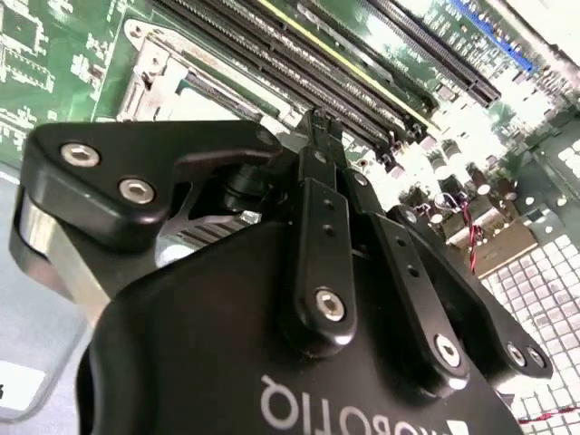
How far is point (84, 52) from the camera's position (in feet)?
0.539

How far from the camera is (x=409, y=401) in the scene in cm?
7.0

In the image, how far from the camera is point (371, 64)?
0.518ft

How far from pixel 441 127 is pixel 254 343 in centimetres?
13.1

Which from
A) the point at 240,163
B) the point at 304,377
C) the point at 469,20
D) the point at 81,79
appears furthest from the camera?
the point at 81,79

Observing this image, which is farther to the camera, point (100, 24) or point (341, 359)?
point (100, 24)

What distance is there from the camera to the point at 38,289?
18.4 centimetres

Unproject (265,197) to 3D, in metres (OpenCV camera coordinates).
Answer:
(-0.007, -0.006, 0.120)

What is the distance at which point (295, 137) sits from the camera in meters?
0.150

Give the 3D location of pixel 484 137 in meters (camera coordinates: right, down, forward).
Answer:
(0.099, -0.040, 0.179)

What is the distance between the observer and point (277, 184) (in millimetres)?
120

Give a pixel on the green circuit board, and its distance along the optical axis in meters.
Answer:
(54, 54), 0.166 meters

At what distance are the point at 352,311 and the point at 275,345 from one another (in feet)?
0.056

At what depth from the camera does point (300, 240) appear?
0.083 metres

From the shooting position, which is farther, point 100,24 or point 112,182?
point 100,24

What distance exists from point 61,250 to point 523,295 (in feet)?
0.632

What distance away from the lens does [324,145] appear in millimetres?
142
